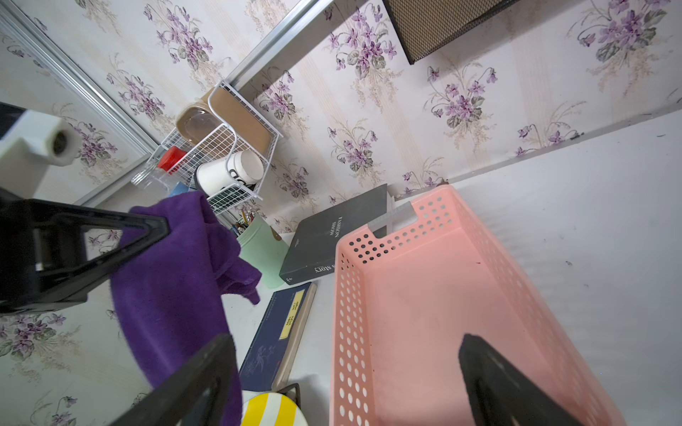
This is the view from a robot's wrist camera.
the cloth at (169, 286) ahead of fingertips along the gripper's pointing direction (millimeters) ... 86
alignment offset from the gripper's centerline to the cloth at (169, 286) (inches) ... left by 5.7 / down by 2.0
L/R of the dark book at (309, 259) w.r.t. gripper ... left
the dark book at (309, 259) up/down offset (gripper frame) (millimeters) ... down by 235
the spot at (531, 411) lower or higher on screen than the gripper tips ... lower
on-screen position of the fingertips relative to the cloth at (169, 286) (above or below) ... below
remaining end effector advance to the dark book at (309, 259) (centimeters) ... 36.4
